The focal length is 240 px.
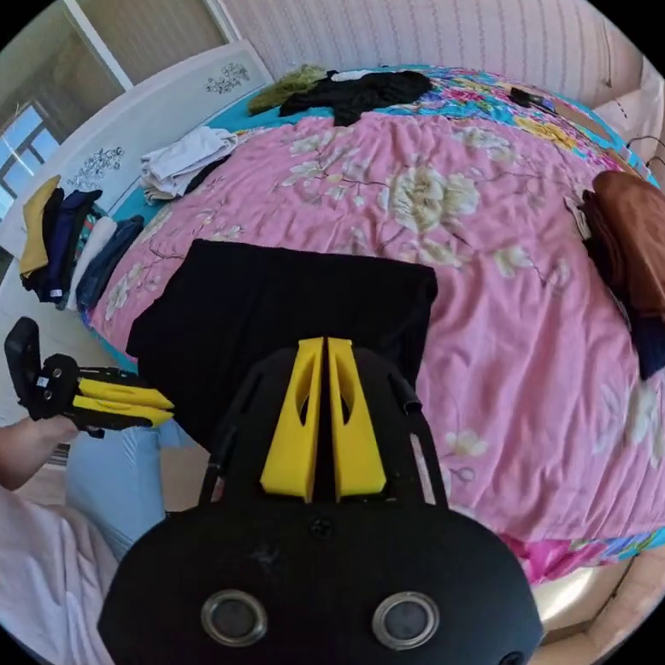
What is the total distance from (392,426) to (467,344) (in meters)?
0.218

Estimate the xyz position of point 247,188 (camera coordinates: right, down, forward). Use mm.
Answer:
(-214, -372, 530)

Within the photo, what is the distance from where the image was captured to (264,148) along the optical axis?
61.3 centimetres

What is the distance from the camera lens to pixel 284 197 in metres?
0.476

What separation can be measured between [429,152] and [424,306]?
424 mm

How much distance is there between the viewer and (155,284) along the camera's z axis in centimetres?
47.2

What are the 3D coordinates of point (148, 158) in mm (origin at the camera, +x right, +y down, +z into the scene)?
(-685, -668, 596)

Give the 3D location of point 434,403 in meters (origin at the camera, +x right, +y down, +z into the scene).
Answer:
(0.110, 0.075, 0.238)

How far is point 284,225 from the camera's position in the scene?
1.422 feet

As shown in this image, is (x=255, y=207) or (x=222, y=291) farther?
(x=255, y=207)

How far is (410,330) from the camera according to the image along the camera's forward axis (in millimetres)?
261

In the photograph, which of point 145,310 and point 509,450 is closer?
point 509,450

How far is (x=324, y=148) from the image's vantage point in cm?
53.0

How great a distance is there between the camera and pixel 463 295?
0.898 ft

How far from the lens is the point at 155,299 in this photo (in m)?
0.453

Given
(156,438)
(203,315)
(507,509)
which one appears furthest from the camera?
(156,438)

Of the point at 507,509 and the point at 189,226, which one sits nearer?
the point at 507,509

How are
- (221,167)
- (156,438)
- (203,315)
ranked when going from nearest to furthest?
(203,315), (156,438), (221,167)

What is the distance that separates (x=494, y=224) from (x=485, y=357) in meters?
0.234

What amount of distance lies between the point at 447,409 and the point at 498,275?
0.191 m

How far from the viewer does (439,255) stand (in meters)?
0.318

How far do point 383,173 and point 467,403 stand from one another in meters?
0.462

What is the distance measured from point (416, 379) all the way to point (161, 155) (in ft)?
3.116
